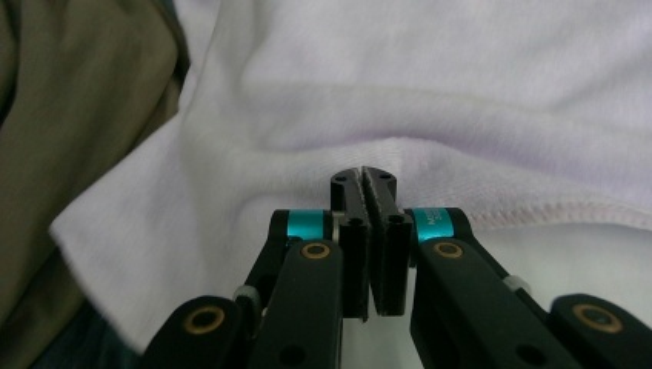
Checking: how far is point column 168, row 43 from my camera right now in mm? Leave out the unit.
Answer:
247
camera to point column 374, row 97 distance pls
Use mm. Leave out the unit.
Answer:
132
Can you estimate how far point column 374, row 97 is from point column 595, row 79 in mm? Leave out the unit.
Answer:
85
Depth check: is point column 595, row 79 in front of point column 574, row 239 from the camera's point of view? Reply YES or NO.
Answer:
NO
